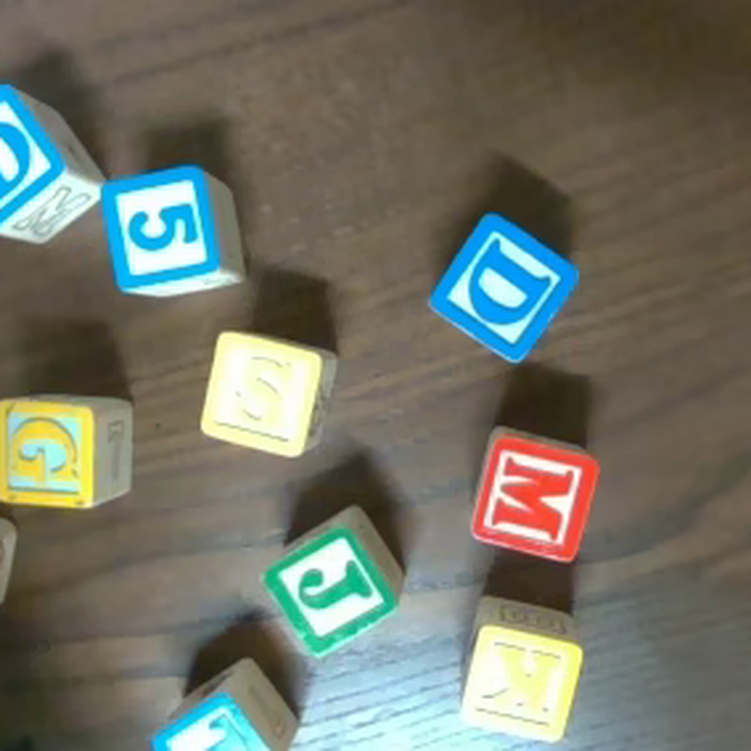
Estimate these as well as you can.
(1) If the picture were rotated 90 degrees clockwise, would the blue-lettered cube at pixel (506, 286) appear above or below the yellow cube at pixel (271, 374)?
Solution: below
(2) Which direction word would mislead someone about where the blue-lettered cube at pixel (506, 286) is relative to the yellow cube at pixel (271, 374), left or right?
Solution: left
